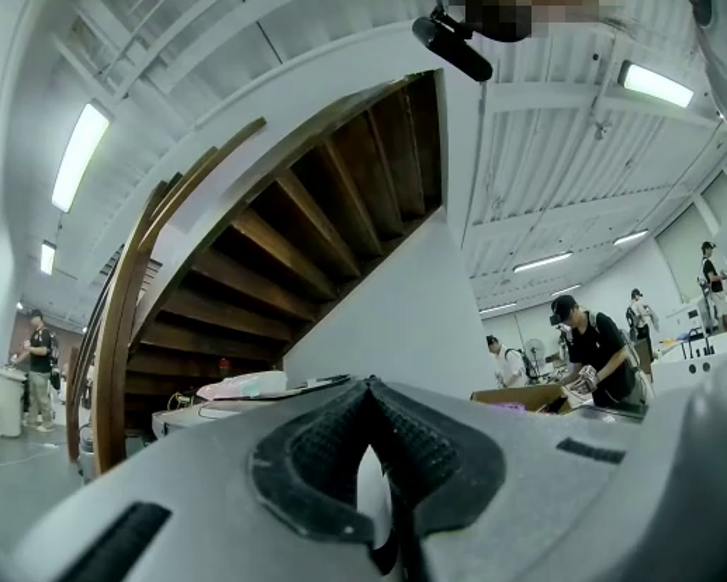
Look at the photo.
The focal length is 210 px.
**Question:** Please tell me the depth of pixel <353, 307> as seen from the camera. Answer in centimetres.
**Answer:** 183.8 cm, roughly.

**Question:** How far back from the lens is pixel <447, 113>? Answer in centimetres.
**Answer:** It's 93.9 cm away.

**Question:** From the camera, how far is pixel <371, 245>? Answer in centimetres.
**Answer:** About 166.4 cm from the camera.

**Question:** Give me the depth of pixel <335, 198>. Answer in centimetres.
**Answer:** Approximately 115.9 cm.

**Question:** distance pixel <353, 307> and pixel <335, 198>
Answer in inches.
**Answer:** My estimate is 37.9 in.

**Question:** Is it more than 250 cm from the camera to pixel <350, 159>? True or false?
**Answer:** False.

